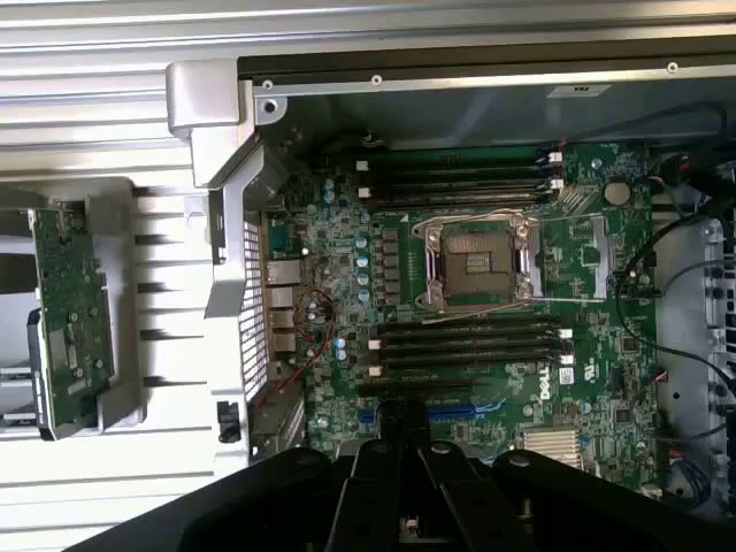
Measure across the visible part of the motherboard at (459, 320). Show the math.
True size ≈ 23.5 cm
Edges: (455, 150), (463, 442)
Size in the image = √((463 - 455)² + (442 - 150)²) = 292 px
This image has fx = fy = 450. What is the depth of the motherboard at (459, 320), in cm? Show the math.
Depth = focal length · true size / size in the image = 450 · 23.5 / 292 = 36.2 cm
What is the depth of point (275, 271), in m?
0.33
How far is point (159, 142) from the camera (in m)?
0.37
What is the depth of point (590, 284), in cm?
36.1
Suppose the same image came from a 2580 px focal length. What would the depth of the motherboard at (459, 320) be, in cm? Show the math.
Depth = focal length · true size / size in the image = 2580 · 23.5 / 292 = 207.6 cm
